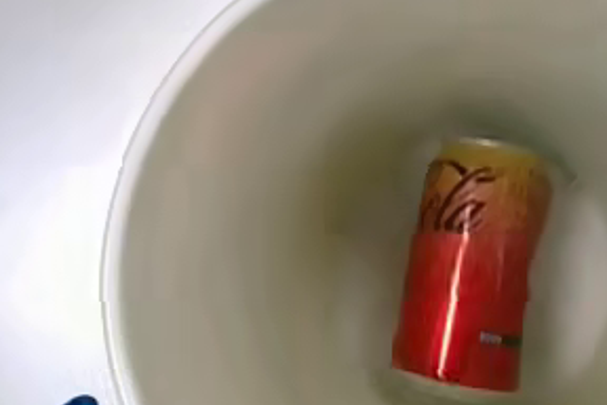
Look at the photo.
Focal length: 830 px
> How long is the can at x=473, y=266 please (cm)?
11.3 centimeters
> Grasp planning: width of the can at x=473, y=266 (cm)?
5.7 centimeters
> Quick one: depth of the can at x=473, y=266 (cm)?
38.1 centimeters
